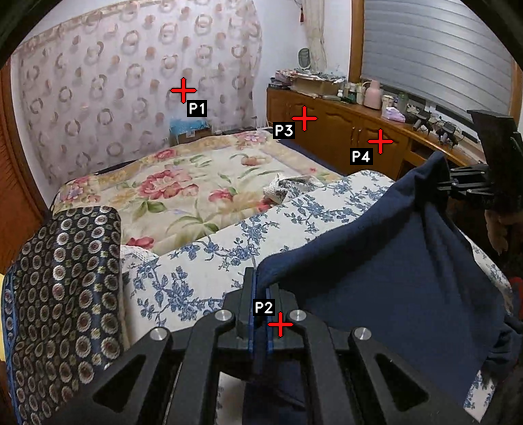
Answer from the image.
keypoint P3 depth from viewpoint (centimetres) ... 169.6
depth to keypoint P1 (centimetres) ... 152.4
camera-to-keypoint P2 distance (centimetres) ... 7.3
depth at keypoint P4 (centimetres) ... 115.1
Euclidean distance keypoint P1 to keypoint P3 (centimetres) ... 109.4
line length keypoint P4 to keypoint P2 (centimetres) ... 142.0
